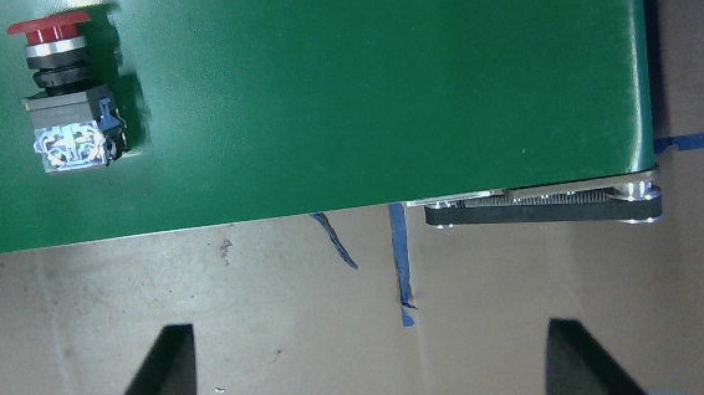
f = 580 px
Query: I need to know whether the red mushroom-capped push button is less than 300 mm from the hand's fingertips.
1. Yes
2. No
Result: 1. Yes
